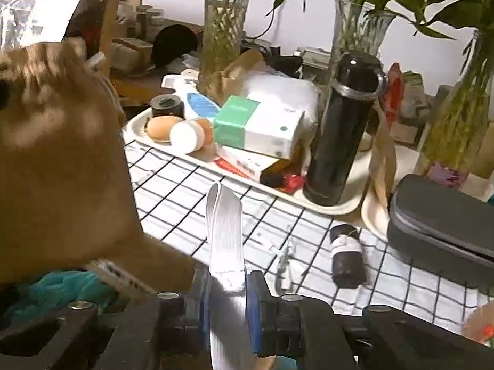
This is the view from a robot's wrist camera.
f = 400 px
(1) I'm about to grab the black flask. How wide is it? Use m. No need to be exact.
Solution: 0.06 metres
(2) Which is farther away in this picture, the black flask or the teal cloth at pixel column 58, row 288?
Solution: the black flask
